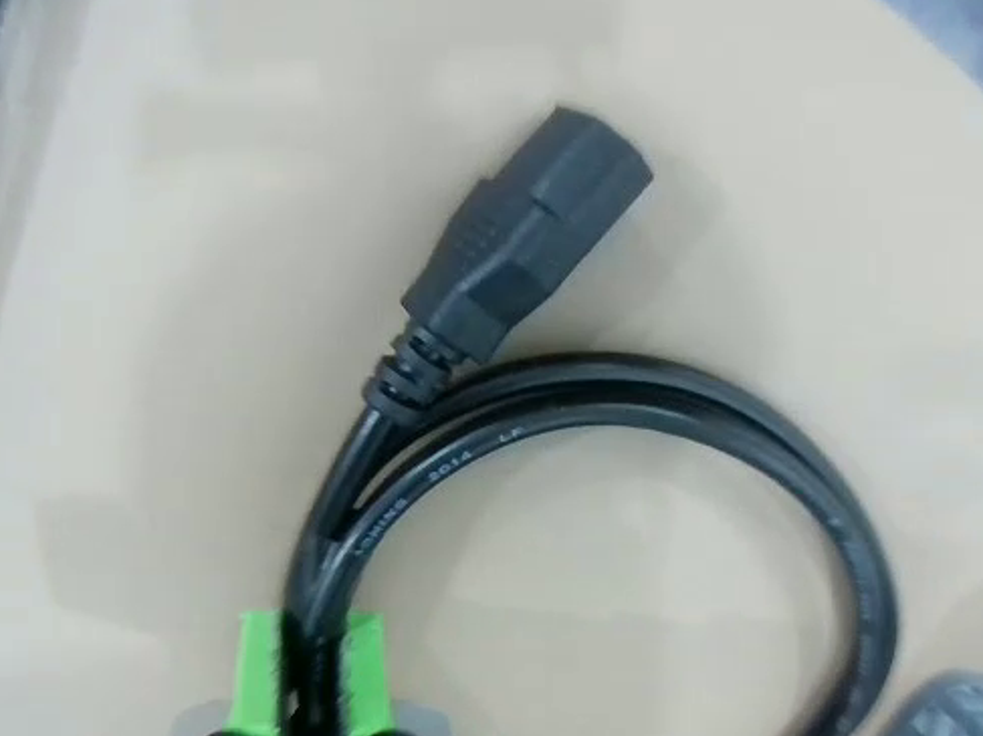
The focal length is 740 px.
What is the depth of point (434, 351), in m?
0.120
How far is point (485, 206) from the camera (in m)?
0.113
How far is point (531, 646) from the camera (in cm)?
17.1
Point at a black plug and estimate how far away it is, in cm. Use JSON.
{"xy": [529, 222], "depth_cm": 10.9}
